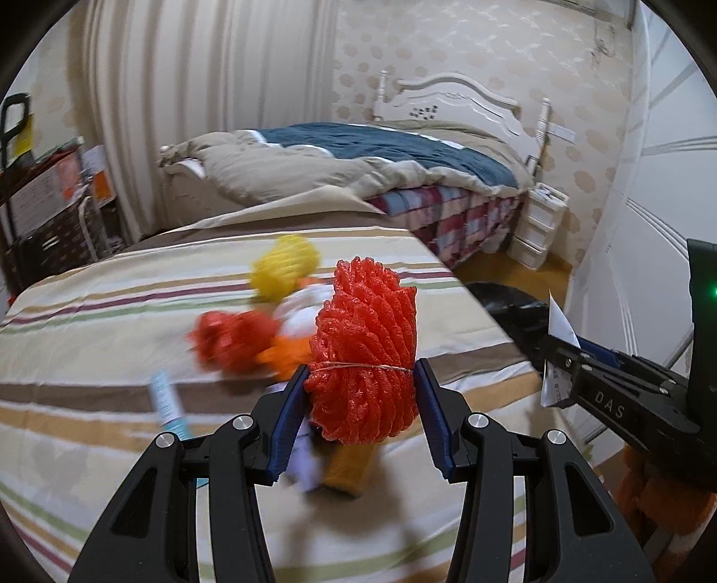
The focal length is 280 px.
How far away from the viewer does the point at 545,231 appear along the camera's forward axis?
152.3 cm

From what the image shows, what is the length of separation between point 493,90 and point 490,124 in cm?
32.5

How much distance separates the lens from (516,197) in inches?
58.06

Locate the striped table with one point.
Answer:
(90, 314)

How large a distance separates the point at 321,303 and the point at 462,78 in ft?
7.994

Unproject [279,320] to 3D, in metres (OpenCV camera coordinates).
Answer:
(-0.064, 0.016, 0.214)

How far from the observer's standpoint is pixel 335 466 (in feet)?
0.447

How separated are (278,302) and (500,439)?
238mm

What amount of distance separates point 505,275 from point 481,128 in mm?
1210

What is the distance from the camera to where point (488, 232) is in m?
1.294

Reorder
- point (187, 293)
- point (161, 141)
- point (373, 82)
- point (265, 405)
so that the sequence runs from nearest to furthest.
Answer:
point (265, 405) → point (187, 293) → point (161, 141) → point (373, 82)

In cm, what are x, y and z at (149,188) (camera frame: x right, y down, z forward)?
(-142.1, -75.7, 133.0)

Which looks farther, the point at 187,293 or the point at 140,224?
the point at 140,224

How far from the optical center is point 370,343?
103 millimetres

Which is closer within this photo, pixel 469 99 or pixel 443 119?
pixel 469 99

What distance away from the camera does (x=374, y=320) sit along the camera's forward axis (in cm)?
10.7

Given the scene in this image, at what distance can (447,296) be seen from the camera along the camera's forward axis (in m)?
0.301

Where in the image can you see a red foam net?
(365, 350)

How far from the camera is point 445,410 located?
81 mm
